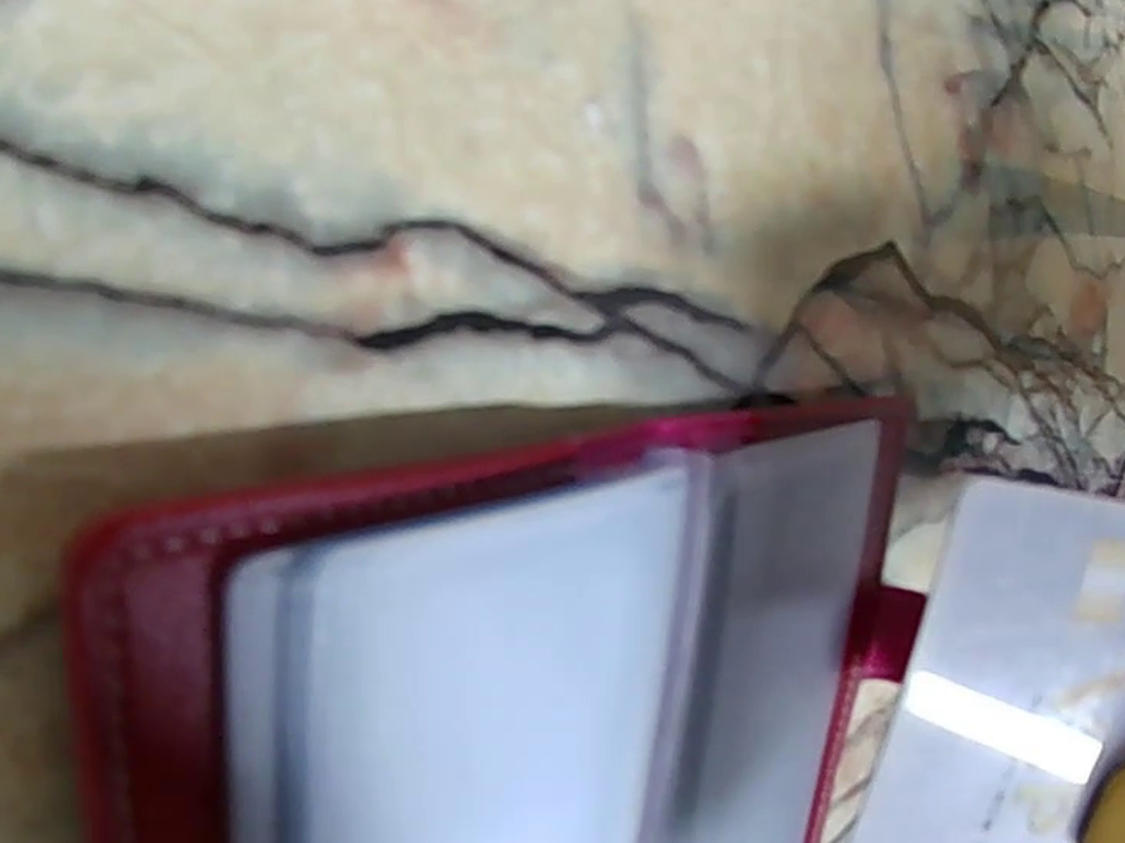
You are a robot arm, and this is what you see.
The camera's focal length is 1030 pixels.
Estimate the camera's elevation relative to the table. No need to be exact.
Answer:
3in
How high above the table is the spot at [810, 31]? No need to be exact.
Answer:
0in
